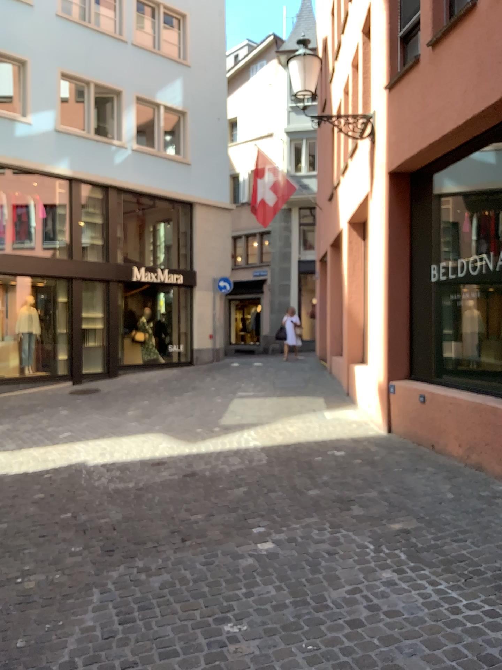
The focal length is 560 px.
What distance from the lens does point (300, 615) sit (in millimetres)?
2766

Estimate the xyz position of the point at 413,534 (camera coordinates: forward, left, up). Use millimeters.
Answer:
(3713, -1065, -1327)

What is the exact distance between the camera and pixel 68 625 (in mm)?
2852

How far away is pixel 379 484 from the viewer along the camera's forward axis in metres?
4.83

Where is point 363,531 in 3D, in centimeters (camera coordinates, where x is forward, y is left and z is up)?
(381, -76, -134)

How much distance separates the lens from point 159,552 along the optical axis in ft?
12.1

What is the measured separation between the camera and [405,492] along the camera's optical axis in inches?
180

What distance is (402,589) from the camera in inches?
117

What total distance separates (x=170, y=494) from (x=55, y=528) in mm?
1020

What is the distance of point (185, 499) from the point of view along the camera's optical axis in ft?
15.6

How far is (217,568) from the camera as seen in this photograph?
3.38m

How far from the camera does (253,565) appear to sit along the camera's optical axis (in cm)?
338

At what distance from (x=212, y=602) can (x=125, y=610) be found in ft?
1.50

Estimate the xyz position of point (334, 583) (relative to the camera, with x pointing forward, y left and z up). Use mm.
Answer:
(3072, -452, -1370)
